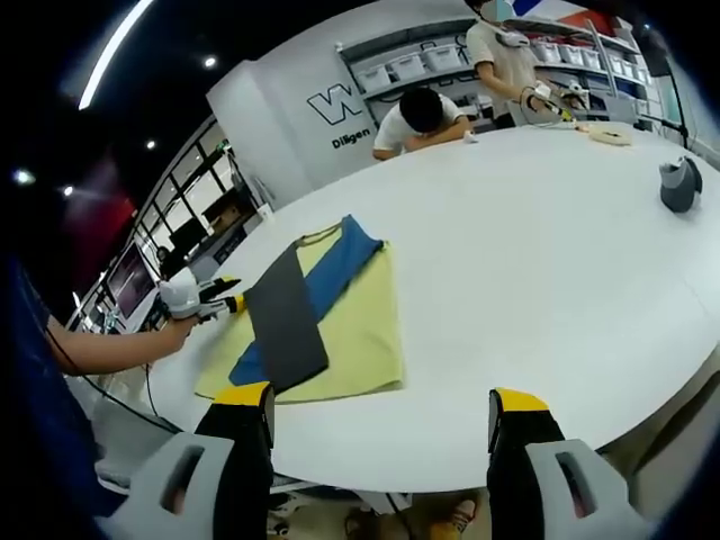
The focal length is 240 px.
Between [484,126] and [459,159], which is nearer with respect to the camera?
[459,159]

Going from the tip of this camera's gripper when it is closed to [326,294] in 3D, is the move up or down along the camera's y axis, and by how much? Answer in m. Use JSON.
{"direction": "up", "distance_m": 0.036}

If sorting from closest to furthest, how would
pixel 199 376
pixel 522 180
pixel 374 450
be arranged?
pixel 374 450
pixel 199 376
pixel 522 180

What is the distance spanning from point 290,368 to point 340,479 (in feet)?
0.498

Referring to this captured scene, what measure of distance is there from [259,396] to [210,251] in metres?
2.470

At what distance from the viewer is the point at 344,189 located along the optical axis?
2.977ft

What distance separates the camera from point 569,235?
22.8 cm

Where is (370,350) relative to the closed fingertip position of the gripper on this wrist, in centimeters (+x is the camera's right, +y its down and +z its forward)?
(-1.3, 1.6, 11.1)

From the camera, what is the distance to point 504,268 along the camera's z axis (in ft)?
0.805

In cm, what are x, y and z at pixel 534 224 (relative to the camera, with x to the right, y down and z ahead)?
(23.2, -8.1, 27.6)

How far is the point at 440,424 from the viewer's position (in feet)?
0.499

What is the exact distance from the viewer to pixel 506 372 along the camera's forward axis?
0.159 meters

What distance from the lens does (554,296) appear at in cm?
18.5

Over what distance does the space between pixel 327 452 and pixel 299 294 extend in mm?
269

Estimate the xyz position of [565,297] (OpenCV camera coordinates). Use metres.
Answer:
(0.189, 0.016, 0.177)

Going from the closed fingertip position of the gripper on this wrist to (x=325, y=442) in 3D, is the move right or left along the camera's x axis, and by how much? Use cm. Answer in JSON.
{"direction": "left", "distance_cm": 5.3}

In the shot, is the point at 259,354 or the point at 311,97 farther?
the point at 311,97

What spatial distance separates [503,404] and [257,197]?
116.72 inches

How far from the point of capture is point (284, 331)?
0.324m

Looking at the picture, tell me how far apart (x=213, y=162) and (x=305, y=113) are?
199.6 cm

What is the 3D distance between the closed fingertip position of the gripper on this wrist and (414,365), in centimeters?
8.5

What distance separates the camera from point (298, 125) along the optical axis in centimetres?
231.5

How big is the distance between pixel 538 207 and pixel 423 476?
386 millimetres

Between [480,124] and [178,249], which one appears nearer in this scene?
[480,124]

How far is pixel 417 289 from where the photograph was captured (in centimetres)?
28.3

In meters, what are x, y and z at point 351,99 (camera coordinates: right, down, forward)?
(-0.240, -2.088, 2.148)

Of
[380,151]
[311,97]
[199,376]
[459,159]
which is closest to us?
[199,376]
